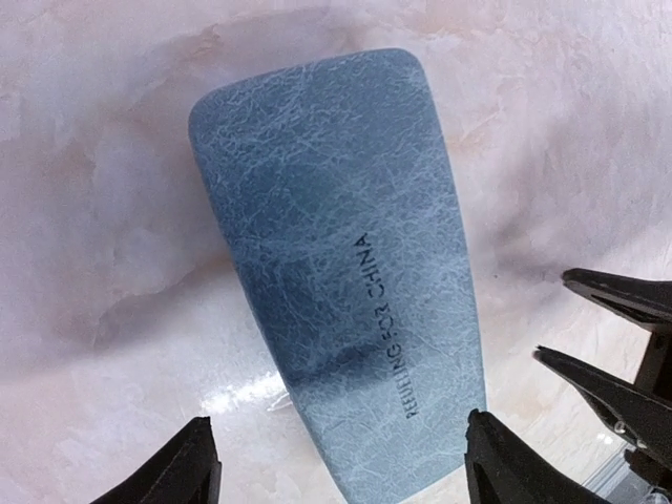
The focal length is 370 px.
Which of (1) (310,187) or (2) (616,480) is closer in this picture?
(1) (310,187)

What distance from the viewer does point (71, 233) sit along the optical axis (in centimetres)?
10.0

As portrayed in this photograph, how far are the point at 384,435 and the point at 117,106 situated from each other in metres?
0.138

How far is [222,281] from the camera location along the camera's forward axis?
0.121 metres

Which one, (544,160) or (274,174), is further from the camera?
(544,160)

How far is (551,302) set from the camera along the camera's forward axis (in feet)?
0.600

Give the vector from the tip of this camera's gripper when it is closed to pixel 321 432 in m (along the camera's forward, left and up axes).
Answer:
(0.012, 0.006, -0.005)

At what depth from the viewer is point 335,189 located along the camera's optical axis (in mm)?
91

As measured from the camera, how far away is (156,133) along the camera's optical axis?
0.340ft

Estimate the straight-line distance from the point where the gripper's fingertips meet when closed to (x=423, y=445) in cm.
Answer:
4.6

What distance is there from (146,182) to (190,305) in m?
0.043

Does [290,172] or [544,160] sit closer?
[290,172]

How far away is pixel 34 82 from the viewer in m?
0.084

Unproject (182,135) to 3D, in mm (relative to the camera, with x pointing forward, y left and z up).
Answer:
(107, 49, 37)

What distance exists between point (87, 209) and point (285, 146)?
7.1cm

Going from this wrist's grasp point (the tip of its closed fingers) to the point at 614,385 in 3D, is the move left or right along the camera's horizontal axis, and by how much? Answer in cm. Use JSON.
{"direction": "right", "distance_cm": 11.5}

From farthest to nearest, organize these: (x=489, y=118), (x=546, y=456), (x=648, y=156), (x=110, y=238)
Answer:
(x=546, y=456), (x=648, y=156), (x=489, y=118), (x=110, y=238)

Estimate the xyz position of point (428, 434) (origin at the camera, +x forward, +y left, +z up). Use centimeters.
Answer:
(12.1, -3.3, -6.6)

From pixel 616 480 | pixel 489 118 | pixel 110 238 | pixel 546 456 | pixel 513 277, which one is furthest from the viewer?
pixel 616 480

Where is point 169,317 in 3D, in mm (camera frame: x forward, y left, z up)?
(117, 57, -22)

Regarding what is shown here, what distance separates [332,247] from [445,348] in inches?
2.06

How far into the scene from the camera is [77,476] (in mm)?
114

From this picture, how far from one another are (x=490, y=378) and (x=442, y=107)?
137mm

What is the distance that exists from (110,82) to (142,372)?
0.328ft

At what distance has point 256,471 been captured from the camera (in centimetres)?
14.2

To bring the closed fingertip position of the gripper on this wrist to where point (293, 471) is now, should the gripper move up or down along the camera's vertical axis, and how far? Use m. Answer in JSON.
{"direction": "down", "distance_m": 0.049}

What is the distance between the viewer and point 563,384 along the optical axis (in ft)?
0.687
